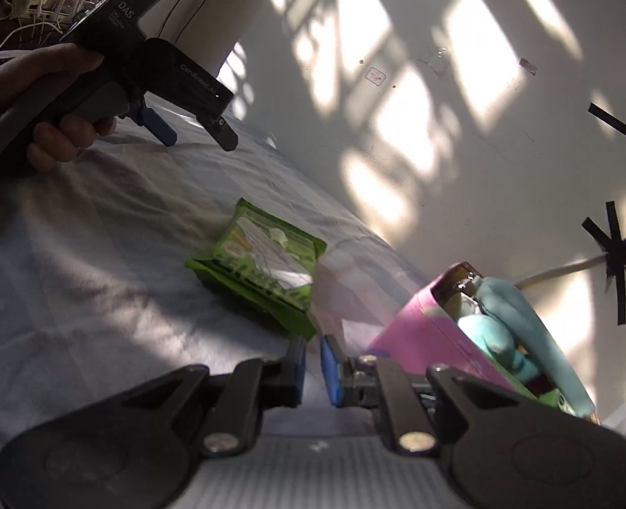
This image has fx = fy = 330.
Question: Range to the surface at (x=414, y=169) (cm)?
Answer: 50.8 centimetres

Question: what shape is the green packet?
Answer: roughly rectangular

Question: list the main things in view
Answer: green packet, pink container with items inside, hand holding black device, gripper jaws, pale sheet, wall with black tape

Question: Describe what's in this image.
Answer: A gripper's jaws point at a packet lying on a pale sheet, with a filled pink container to the right, a hand holding a black device at upper left, and patches of sunlight on the wall.

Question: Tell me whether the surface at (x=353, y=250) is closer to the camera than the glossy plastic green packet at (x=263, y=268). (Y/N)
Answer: N

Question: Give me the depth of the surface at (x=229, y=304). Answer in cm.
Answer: 21.0 centimetres

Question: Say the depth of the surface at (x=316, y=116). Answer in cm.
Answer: 56.8 centimetres

